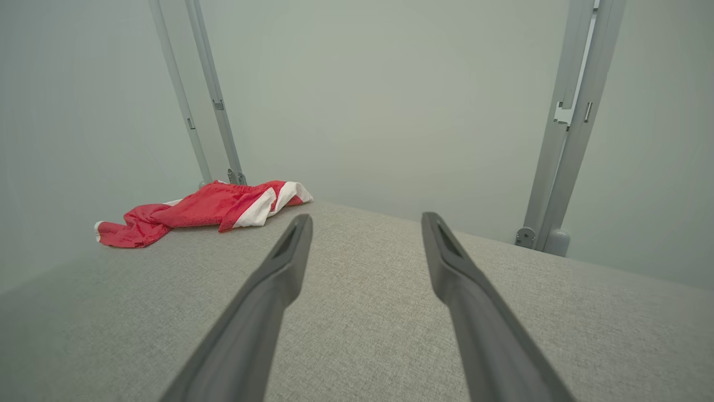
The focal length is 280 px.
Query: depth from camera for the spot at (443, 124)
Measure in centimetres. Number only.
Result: 60.6
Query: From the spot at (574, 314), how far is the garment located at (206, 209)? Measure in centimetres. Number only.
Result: 46.7
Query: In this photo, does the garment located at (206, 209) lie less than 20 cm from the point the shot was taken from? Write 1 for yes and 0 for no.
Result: 0
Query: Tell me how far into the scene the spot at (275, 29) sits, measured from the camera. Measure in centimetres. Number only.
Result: 74.0
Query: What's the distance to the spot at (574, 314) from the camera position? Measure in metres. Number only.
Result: 0.237
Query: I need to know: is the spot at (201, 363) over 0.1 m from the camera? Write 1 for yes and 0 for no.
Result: 0
